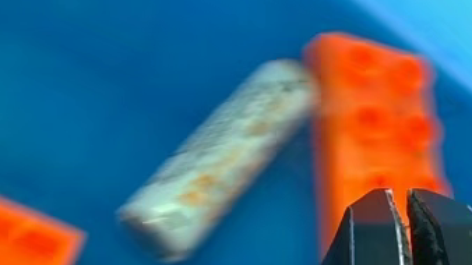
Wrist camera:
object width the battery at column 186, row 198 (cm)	1.6
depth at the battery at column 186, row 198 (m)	0.111
